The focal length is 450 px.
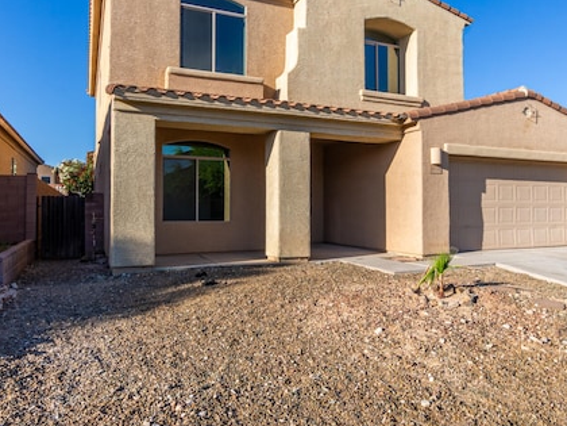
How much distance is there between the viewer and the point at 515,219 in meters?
11.9

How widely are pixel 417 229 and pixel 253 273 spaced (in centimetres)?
416

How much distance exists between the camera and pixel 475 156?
10997 millimetres

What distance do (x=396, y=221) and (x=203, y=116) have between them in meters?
5.27

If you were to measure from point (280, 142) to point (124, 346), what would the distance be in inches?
237

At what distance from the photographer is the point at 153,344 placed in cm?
486

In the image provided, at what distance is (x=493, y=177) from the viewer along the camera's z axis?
38.0ft

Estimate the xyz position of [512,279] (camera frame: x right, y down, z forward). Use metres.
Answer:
(4.07, 1.17, 8.01)

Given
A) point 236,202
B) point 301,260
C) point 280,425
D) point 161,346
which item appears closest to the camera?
point 280,425

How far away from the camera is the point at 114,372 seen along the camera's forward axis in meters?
4.14

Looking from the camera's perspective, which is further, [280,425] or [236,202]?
[236,202]

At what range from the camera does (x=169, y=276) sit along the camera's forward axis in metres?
8.44

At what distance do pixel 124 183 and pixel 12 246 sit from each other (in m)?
3.62

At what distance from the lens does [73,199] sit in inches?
469

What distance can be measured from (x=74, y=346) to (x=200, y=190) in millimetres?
7051

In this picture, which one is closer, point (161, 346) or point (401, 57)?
point (161, 346)

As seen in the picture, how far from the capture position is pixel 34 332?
17.4 ft

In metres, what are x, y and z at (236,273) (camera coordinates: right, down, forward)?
(-0.87, 1.13, 8.66)

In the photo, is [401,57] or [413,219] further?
[401,57]

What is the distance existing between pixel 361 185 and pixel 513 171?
13.2 ft

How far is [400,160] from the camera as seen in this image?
436 inches

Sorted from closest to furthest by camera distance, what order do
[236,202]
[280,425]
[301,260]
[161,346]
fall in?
[280,425]
[161,346]
[301,260]
[236,202]

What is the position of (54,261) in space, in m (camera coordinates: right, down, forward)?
(-5.53, 1.16, 11.26)
